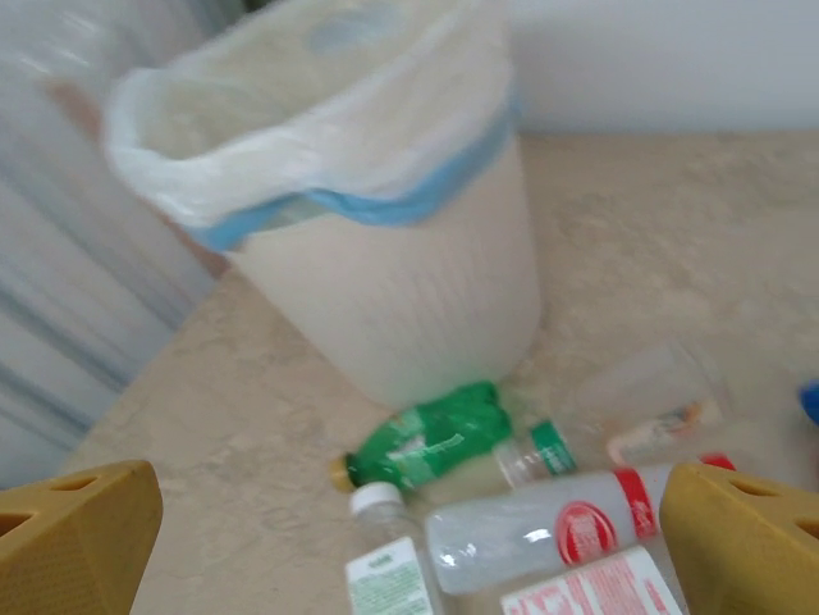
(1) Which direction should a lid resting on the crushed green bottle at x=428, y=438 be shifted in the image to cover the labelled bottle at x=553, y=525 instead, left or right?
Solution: Right
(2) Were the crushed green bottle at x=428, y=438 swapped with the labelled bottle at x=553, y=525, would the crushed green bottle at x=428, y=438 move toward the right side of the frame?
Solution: Yes
